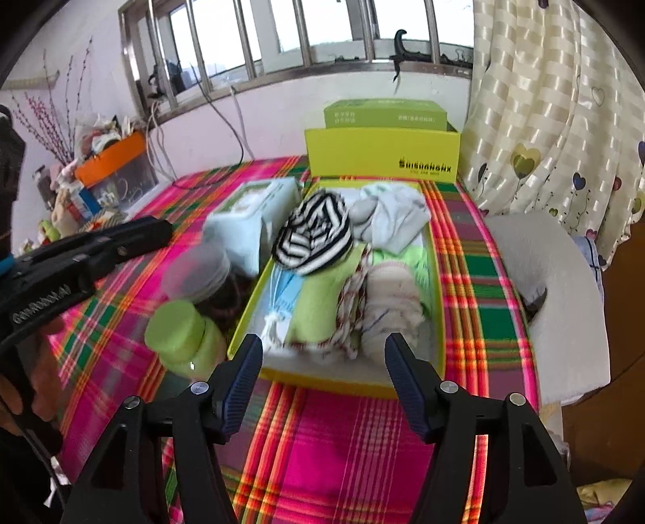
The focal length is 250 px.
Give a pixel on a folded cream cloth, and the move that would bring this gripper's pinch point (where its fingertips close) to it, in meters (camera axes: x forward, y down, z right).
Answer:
(393, 306), offset (0.034, -0.015, 0.047)

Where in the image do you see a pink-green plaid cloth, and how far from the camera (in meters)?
(334, 451), 0.139 meters

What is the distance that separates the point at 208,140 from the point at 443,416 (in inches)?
29.41

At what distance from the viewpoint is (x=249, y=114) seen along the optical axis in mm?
504

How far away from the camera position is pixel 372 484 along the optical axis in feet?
0.385

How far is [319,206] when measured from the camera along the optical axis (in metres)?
0.219

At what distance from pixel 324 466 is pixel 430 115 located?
454mm

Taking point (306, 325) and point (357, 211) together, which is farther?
point (357, 211)

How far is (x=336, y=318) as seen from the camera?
0.560 ft

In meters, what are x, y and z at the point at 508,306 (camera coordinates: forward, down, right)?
(0.192, 0.032, 0.184)

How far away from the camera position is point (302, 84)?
17.02 inches

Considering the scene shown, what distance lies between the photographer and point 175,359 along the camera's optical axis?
0.496 feet

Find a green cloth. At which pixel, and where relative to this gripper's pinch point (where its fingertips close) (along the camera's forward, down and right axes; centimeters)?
[318,302], offset (5.7, -1.5, -0.4)

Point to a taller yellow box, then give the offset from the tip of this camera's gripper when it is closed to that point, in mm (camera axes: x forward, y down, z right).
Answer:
[383, 157], offset (255, -236, 105)

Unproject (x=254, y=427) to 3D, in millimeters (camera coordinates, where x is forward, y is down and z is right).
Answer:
(157, 116, -51)

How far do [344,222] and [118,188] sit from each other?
0.775 m

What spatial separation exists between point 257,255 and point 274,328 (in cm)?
7.5

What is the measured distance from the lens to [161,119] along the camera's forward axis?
53.1cm

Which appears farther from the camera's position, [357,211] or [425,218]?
[425,218]

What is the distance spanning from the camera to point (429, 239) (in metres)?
0.235

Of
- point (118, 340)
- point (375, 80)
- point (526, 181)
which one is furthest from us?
point (375, 80)

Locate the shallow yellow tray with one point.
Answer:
[241, 334]
